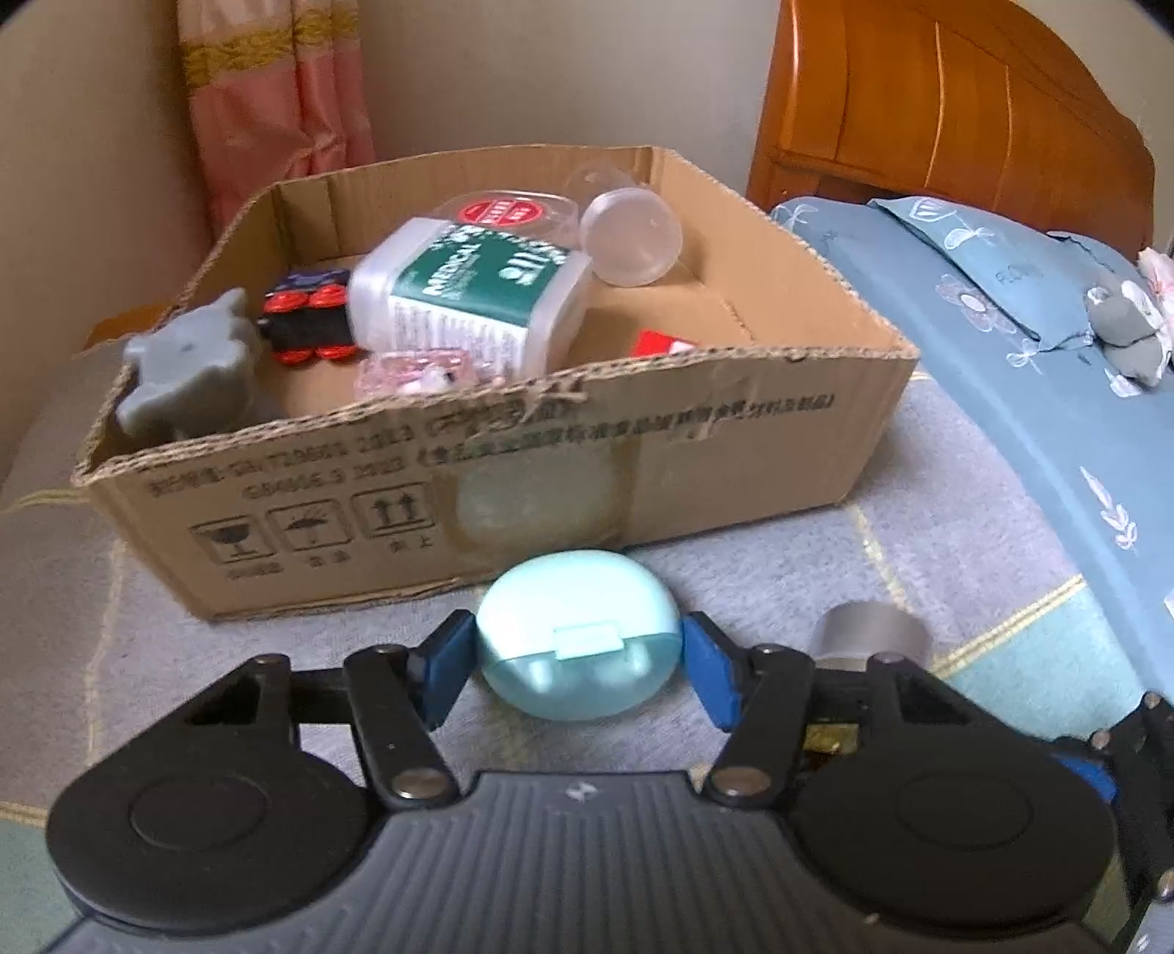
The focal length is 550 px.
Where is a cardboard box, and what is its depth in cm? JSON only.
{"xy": [344, 501], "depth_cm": 13.0}
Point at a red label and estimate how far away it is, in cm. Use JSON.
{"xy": [499, 213], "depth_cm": 24.8}
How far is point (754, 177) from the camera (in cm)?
87.4
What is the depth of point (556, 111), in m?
0.814
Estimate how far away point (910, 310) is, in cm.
59.2
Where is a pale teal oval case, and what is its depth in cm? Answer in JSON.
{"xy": [580, 630], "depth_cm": 13.3}
